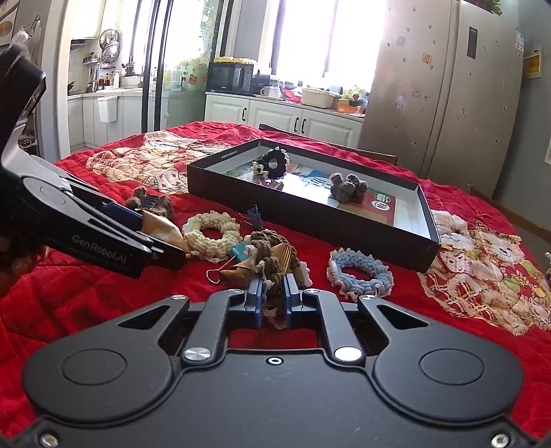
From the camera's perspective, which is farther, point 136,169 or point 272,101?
point 272,101

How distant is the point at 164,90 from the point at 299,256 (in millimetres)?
2009

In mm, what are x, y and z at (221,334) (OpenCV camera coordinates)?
(-14, 32, 64)

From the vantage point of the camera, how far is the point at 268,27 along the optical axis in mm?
1914

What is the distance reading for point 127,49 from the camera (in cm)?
269.5

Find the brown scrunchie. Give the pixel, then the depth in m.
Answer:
[271, 272], 0.139 m

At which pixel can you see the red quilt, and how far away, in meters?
[86,293], 0.156 meters

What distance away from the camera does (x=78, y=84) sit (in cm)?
263.7

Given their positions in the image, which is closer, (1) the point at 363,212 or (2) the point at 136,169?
(1) the point at 363,212

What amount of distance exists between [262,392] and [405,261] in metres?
0.25

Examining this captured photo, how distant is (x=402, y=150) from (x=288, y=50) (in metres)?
1.52

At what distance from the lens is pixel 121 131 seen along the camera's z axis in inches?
93.46

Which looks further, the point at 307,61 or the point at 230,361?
the point at 307,61

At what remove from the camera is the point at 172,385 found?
0.142ft

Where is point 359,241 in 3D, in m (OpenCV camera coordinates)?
(0.090, 0.026, 0.262)

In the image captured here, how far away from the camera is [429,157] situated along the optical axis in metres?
1.22

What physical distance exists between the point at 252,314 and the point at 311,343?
0.10 m

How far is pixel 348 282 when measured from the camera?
20.3 cm

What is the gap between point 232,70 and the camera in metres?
1.86
